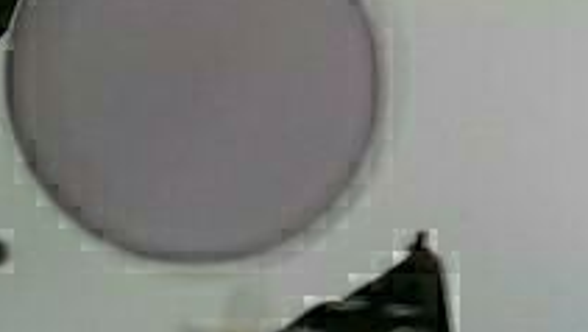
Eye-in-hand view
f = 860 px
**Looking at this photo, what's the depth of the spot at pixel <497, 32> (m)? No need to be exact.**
approx. 0.51 metres

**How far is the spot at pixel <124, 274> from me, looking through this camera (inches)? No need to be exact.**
approx. 21 inches

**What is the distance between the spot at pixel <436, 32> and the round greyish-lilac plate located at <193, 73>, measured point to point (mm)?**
approx. 146 millimetres

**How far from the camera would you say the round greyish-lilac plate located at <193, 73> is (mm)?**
approx. 514 millimetres

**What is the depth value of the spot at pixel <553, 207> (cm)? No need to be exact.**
approx. 51 centimetres

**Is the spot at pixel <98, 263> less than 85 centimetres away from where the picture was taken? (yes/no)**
yes

